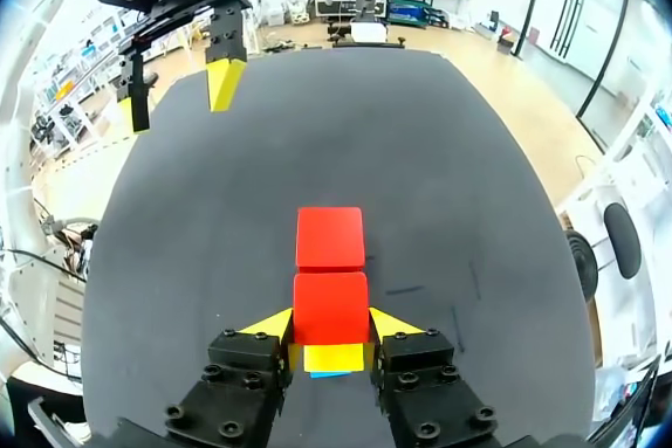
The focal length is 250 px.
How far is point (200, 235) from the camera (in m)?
0.24
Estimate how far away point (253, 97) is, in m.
0.36
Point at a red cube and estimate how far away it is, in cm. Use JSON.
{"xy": [330, 301], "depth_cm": 9.1}
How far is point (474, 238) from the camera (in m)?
0.24
